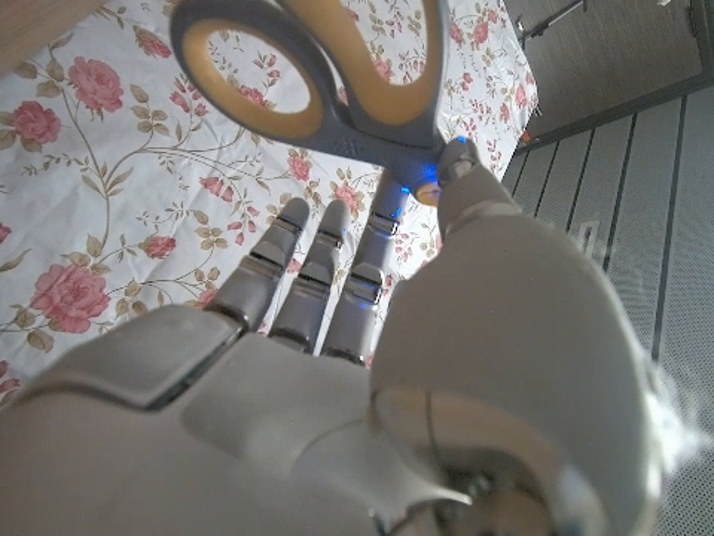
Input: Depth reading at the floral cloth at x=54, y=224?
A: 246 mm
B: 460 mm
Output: B
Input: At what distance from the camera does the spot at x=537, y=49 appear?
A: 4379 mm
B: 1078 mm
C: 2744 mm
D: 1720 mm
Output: D
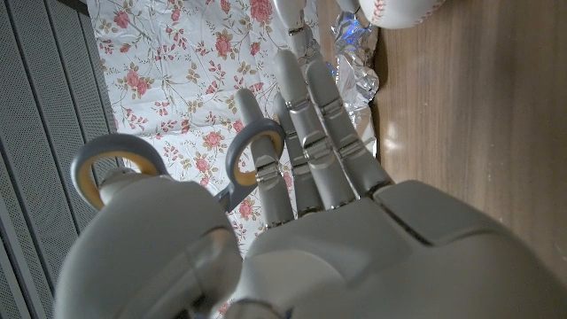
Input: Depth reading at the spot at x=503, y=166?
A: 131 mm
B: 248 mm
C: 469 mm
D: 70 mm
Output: A
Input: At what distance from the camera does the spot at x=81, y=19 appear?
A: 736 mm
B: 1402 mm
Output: B
